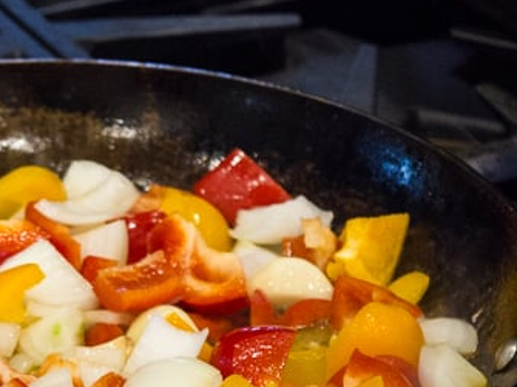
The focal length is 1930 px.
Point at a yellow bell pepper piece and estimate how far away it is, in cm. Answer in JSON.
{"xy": [377, 336], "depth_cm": 58.3}
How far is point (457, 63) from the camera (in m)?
0.831
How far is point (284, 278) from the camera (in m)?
0.628
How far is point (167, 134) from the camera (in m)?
0.702
